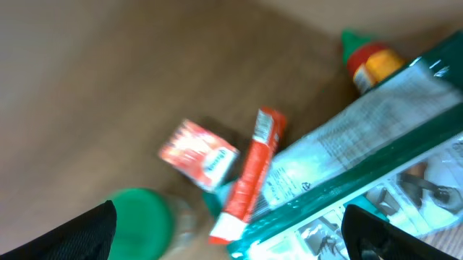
Give me the depth of the red-orange packet @ (234, 219). Give it in millimetres. Tell me briefly. About 203 millimeters from the camera.
What lateral correction lines the TCP up with the red-orange packet @ (234, 219)? Give it in millimetres. Tell me briefly. Close to 4 millimeters right.
